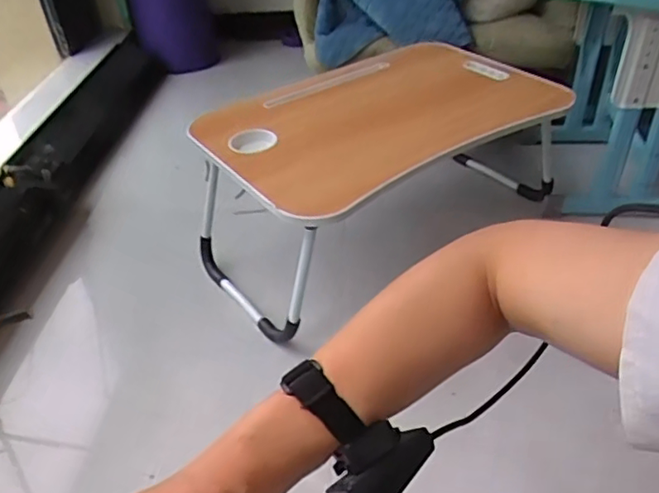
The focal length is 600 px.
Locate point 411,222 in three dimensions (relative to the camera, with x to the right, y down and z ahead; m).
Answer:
(0.171, -0.049, 1.241)

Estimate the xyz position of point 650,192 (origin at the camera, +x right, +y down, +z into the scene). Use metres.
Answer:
(0.623, -0.105, 1.160)

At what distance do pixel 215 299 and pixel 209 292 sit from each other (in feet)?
0.08

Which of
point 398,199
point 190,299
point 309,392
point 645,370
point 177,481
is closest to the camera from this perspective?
point 645,370

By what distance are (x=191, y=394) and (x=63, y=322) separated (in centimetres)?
38.7

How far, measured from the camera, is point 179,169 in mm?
1433

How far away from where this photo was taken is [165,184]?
4.524ft

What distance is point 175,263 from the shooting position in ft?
3.78

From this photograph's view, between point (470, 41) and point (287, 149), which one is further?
point (470, 41)

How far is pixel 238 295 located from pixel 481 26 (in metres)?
0.71

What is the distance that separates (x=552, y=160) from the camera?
4.529 ft

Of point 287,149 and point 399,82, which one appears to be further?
point 399,82

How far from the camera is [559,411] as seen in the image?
72.9 centimetres

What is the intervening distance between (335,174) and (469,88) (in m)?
0.30

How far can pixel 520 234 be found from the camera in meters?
0.41

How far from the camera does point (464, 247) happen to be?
0.41 m

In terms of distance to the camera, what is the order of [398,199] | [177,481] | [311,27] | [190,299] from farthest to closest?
[311,27], [398,199], [190,299], [177,481]

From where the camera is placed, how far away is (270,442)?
0.35m

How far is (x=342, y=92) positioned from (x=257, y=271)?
14.60 inches

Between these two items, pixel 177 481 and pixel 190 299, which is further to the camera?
pixel 190 299

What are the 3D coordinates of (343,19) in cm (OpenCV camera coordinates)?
(3.1, -48.5, 127.4)

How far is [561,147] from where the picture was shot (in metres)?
1.35

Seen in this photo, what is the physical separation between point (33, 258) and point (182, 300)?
400 millimetres
